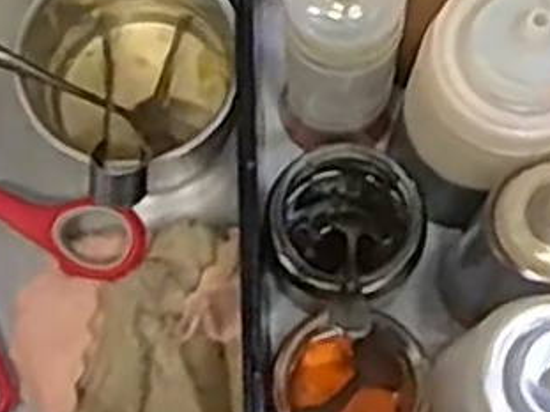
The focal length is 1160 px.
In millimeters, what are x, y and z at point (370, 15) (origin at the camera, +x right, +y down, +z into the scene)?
(36, -71, 427)

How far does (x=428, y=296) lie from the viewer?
0.55m

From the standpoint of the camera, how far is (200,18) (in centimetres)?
56.8

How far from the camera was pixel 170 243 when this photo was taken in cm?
53.9

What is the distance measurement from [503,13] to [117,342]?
232 millimetres

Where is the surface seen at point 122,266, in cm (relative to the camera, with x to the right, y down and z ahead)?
(-6.9, 2.7, 52.7)

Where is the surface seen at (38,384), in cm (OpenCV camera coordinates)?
(-10.7, 8.1, 53.1)

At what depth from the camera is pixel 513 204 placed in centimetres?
41.7

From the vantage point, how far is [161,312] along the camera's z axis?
521 millimetres

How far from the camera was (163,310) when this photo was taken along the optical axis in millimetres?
522

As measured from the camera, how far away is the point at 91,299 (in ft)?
1.73

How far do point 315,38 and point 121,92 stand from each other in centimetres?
15.6

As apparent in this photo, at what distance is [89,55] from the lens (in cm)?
56.6

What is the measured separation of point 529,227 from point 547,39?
68 mm

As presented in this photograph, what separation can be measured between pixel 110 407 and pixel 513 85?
240 millimetres

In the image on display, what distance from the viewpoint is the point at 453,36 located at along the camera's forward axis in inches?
16.42
